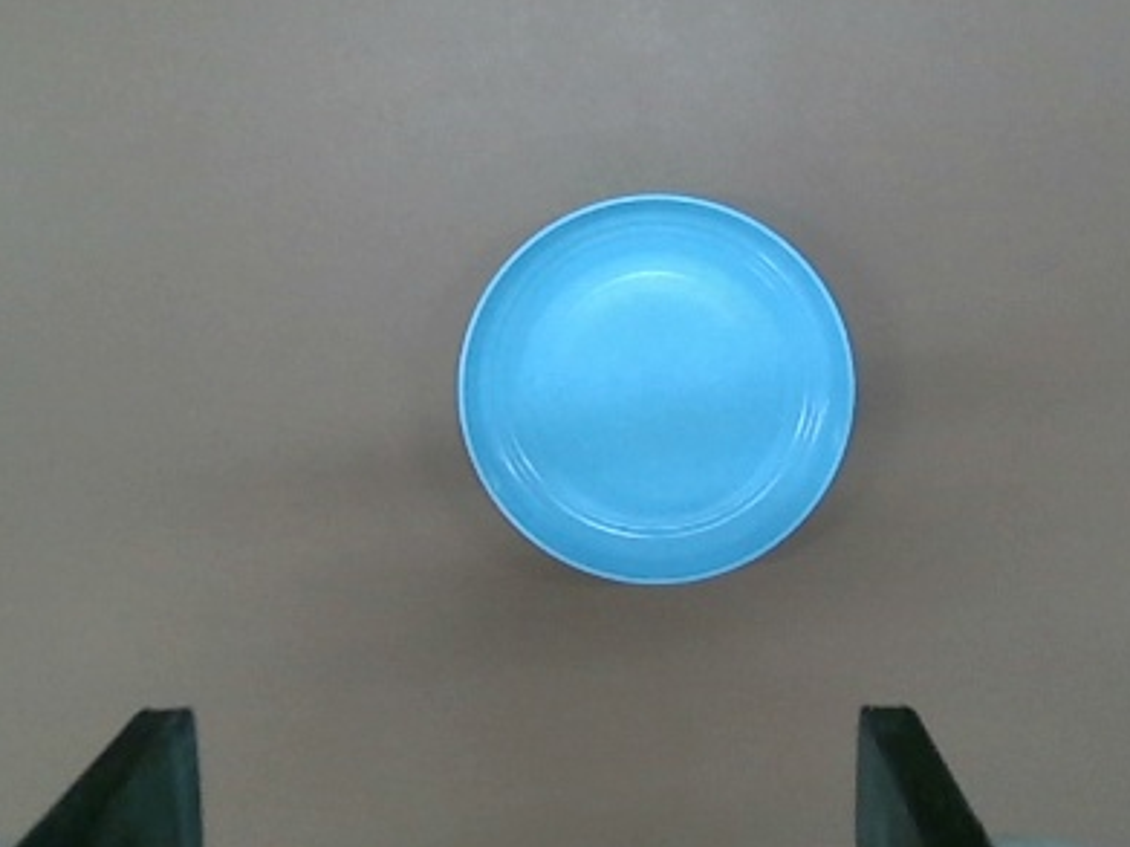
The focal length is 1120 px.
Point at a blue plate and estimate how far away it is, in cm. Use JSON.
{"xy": [654, 368], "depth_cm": 57.4}
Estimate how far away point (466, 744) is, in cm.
60.0
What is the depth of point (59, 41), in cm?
56.5
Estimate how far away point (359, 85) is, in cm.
56.5
